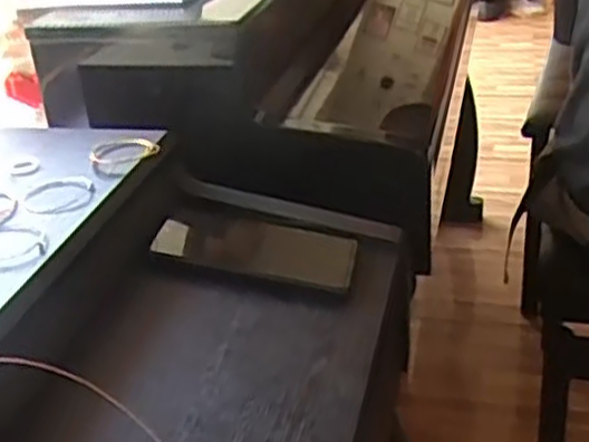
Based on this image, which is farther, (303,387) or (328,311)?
(328,311)

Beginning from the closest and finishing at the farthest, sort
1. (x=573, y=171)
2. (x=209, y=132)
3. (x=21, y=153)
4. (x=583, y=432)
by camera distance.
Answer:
(x=21, y=153) → (x=209, y=132) → (x=573, y=171) → (x=583, y=432)

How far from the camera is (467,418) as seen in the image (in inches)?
70.10

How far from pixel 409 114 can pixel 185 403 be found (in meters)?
0.971

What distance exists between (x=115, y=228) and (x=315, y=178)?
0.271 meters

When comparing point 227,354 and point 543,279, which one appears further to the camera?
point 543,279

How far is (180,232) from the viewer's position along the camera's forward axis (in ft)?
2.168

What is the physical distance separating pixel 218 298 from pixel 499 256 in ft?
6.124

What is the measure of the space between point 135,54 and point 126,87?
8.7 cm

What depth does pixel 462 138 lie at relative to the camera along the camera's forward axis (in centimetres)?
272.2

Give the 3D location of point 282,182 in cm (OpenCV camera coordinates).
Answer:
(-1.2, -4.0, 85.3)

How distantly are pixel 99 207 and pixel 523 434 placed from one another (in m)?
1.308

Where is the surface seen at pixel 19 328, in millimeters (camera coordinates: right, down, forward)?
(-167, 65, 488)

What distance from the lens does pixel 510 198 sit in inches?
110.85

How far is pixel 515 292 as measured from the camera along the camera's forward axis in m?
2.159

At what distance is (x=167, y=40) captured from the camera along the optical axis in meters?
0.926

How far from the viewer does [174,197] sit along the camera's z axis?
2.318 ft

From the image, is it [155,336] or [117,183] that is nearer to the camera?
[155,336]

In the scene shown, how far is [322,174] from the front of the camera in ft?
2.754

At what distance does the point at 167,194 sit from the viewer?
70.3 cm

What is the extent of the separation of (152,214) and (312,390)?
0.755 feet

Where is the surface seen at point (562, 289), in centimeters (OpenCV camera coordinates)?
(39.1, 10.0, 120.8)

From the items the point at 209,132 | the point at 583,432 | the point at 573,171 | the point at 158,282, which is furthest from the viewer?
the point at 583,432
